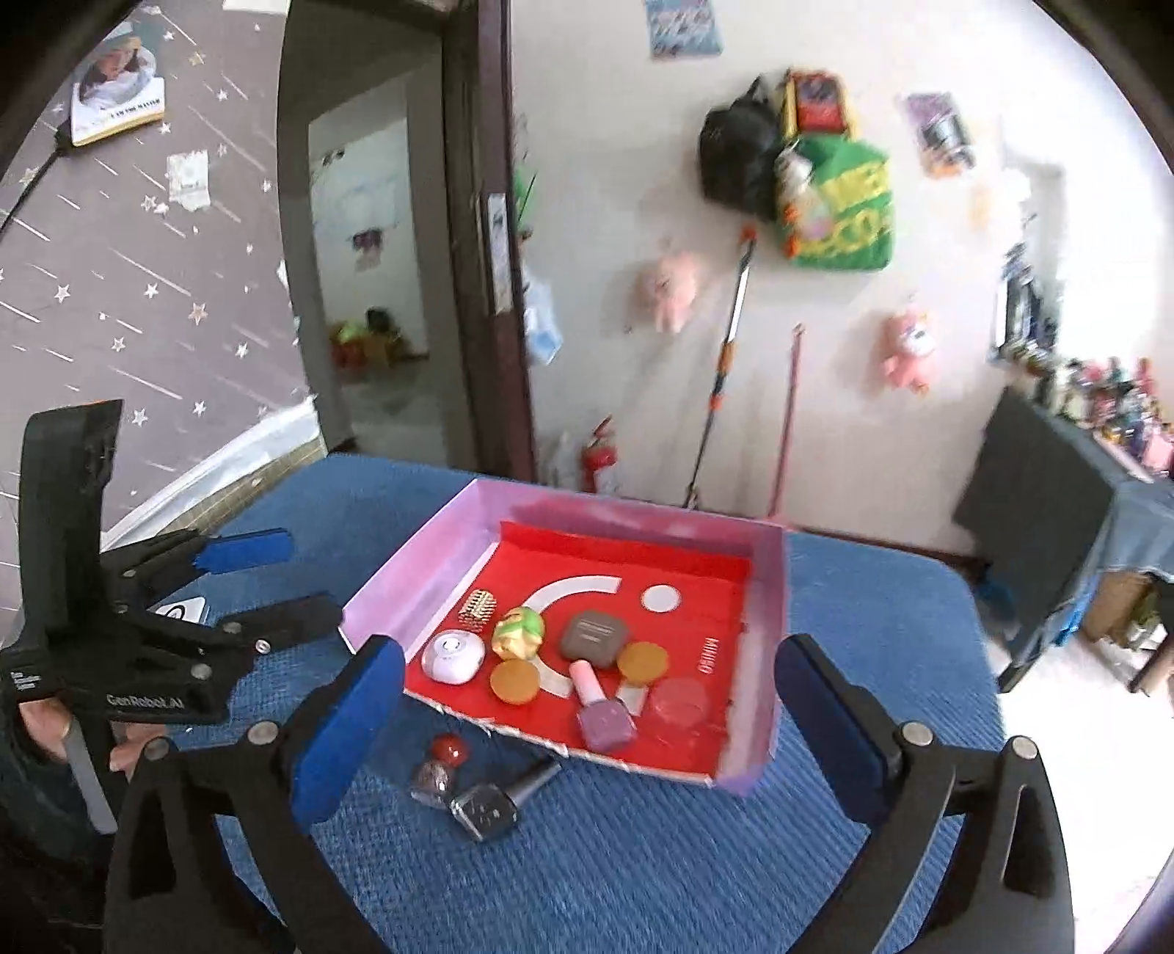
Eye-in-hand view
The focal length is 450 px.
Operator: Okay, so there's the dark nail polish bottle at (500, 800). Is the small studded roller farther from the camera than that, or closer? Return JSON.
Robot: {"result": "farther"}
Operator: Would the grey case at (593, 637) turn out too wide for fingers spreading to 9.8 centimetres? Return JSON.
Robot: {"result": false}
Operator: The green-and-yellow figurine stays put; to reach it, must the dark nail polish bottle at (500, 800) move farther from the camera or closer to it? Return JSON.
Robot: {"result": "farther"}
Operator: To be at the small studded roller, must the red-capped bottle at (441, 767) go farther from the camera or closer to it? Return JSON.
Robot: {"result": "farther"}
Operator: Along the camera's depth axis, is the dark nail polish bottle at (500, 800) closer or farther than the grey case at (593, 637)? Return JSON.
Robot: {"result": "closer"}
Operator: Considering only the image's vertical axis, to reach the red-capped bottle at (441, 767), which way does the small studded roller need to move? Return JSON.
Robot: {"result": "down"}
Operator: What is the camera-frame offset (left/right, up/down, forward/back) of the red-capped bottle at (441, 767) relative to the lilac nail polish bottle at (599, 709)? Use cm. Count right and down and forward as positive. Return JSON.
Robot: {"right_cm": -9.9, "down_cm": 3.2, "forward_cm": -3.5}
